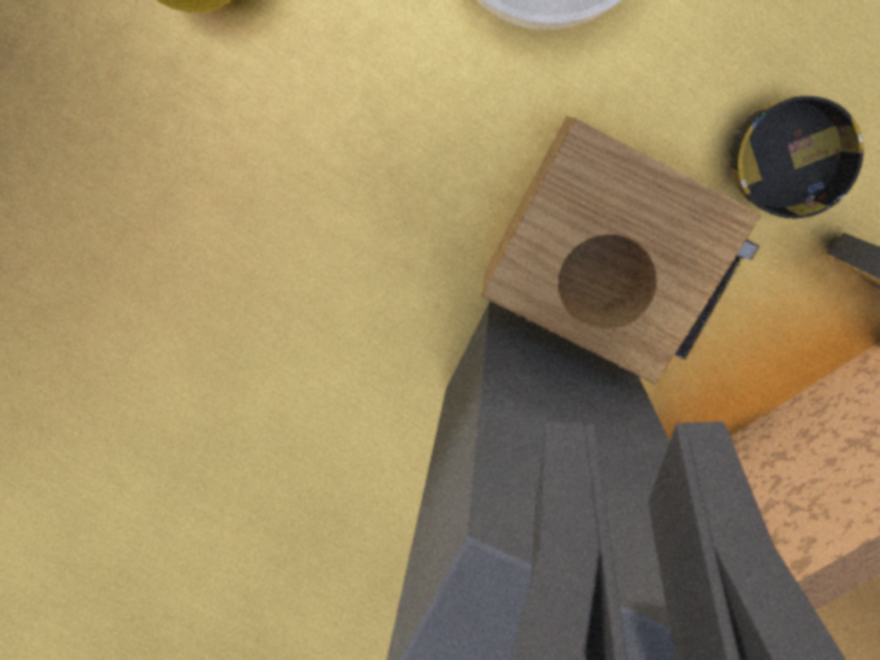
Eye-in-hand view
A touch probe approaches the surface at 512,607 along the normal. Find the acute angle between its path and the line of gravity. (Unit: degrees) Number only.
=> 0
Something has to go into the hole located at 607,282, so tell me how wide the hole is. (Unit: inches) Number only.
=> 1.3
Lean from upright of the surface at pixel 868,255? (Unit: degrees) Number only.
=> 0
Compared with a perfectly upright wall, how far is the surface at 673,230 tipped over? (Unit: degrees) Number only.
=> 90
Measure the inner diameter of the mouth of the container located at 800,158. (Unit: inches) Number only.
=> 1.6
